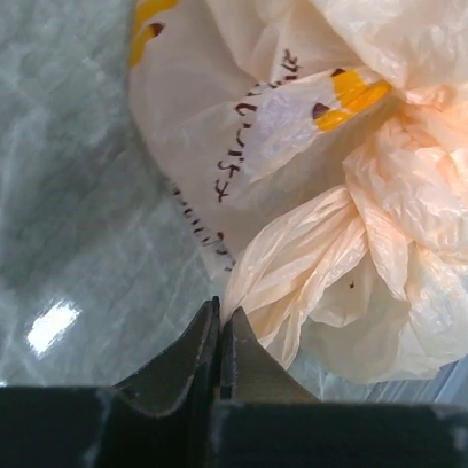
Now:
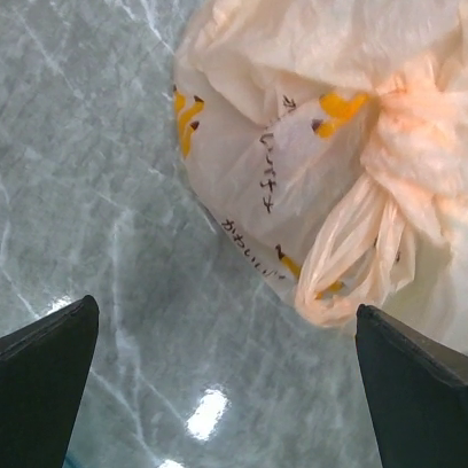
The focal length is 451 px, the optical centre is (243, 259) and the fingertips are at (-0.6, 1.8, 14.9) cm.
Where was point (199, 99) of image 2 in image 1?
out of view
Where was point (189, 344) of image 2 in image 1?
[89, 314]
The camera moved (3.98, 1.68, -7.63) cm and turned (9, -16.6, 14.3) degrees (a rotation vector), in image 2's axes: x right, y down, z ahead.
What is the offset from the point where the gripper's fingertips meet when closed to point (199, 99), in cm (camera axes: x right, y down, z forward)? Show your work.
Match in image 1: out of view, so can't triangulate
Depth ~ 29.6 cm
Right of the camera = (x - centre x) * depth / focal length = (199 - 243) * 29.6 / 451 = -2.9 cm
Down from the camera = (y - centre y) * depth / focal length = (99 - 259) * 29.6 / 451 = -10.5 cm
From the fingertips = (right, down, depth) - fingertips = (-2.9, -10.5, 29.6) - (-0.6, 1.8, 14.9) = (-2.3, -12.3, 14.7) cm
Between the fingers? no
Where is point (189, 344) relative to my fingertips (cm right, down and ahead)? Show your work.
Match in image 1: (89, 314)
Lens distortion: small
With the camera's turn undone = (89, 314) rotated by (-9, 16.6, -14.3) degrees = (248, 403)
Disparity in x = 248 - 189 = 59 px
Pixels from centre = 248 - 243 = 5 px
Depth = (focal length * move right - pixels from centre * move ahead) / disparity = (451 * 3.98 - 5 * (-7.63)) / 59 = (1794.98 - (-38.15)) / 59 = 1833.13 / 59 = 31.1 cm
Right of the camera = (x - centre x) * depth / focal length = (189 - 243) * 31.1 / 451 = -3.7 cm
Down from the camera = (y - centre y) * depth / focal length = (344 - 259) * 31.1 / 451 = 5.9 cm
From the fingertips = (right, down, depth) - fingertips = (-3.7, 5.9, 31.1) - (-0.6, 1.8, 14.9) = (-3.1, 4.1, 16.2) cm
Between the fingers? no
